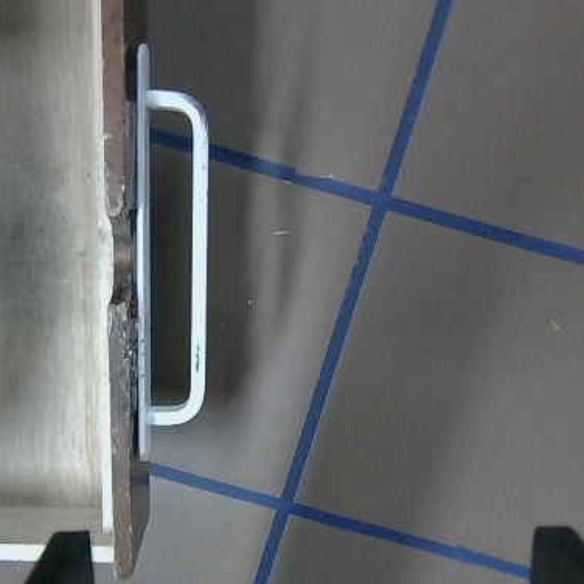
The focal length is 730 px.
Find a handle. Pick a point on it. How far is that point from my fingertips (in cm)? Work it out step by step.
Where the fingertips would meet: pixel (310, 546), depth ≈ 15.9 cm
Handle: pixel (149, 100), depth ≈ 34.4 cm
Forward = object depth − fingertip depth = 34.4 − 15.9 = 18.5 cm
Right of the fingertips ≈ -6.3 cm
Down from the fingertips ≈ -16.7 cm
Distance = √(forward² + right² + down²) = √(18.5² + (-6.3)² + (-16.7)²) = 25.7 cm
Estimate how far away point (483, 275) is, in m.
0.511
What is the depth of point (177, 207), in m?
0.508
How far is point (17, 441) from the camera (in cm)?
42.0
